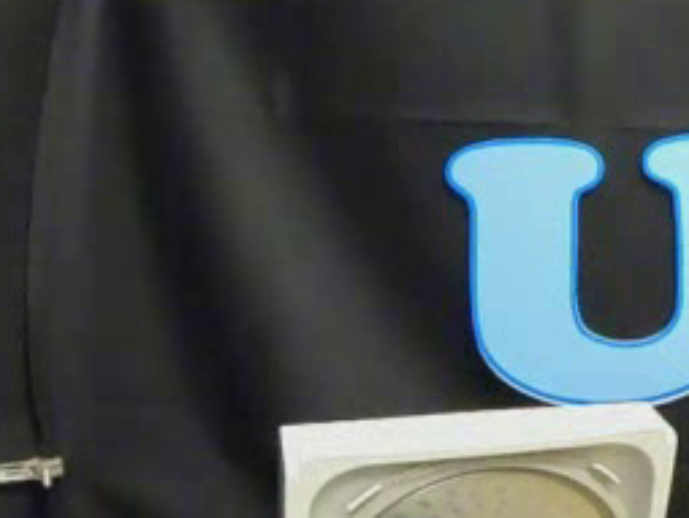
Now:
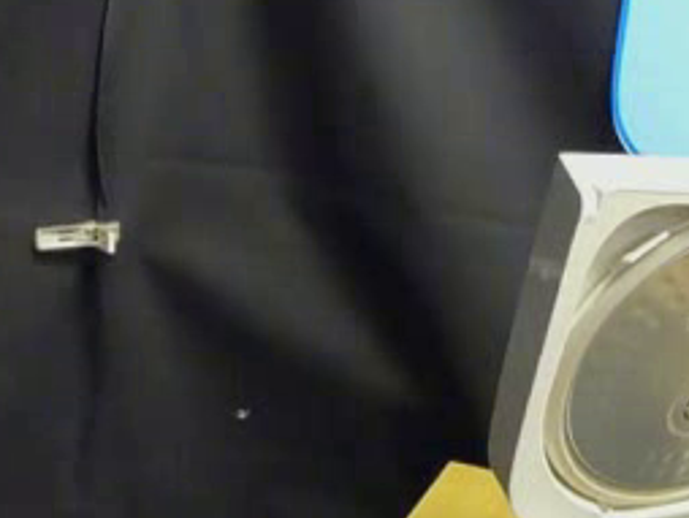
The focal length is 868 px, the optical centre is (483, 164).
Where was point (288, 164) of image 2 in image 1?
[199, 400]
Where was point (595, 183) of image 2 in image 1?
[300, 453]
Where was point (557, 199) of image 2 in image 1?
[282, 464]
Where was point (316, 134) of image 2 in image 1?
[218, 373]
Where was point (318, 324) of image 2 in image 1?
out of view
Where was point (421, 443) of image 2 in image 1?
out of view
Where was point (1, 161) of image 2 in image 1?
out of view
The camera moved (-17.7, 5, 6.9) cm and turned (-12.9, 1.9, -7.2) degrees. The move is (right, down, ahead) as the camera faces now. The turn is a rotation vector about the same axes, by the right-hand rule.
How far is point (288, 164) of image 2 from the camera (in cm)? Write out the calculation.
Match in image 1: (199, 400)
Lens distortion: too large to triangulate
Estimated depth ≈ 88.0 cm
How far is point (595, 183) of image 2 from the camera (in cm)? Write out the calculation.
Match in image 1: (300, 453)
Lens distortion: too large to triangulate
Estimated depth ≈ 38.7 cm
